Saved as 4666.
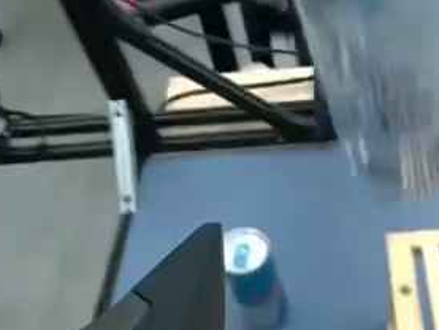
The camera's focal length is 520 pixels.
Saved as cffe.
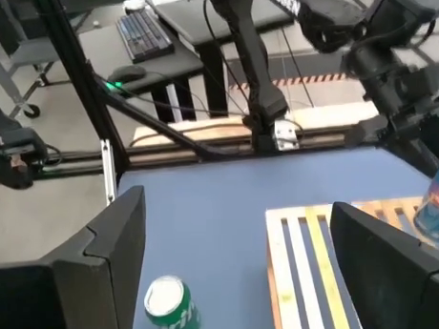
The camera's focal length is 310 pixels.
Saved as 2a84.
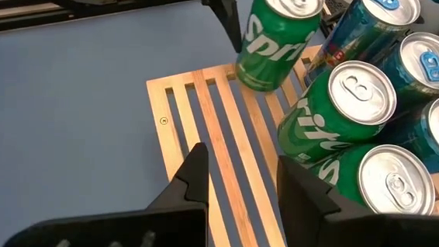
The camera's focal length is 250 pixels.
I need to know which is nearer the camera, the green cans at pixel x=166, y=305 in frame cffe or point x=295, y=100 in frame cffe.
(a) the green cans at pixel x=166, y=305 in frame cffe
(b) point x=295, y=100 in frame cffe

a

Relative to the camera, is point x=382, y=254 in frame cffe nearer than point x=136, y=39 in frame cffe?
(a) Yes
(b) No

a

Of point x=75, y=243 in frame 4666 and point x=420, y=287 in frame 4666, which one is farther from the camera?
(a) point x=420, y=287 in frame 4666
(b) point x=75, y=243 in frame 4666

b

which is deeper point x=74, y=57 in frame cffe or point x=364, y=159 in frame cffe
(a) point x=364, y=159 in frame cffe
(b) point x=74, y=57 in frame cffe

a

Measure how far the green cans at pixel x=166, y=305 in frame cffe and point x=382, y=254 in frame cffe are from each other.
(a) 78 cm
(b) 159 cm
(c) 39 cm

c

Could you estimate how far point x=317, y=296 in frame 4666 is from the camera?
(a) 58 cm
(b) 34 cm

a

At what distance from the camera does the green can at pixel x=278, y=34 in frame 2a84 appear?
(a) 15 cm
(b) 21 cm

b

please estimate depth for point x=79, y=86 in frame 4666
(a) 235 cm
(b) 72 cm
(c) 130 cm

a

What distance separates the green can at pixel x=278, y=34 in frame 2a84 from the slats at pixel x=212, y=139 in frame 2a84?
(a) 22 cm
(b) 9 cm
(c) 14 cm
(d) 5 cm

c

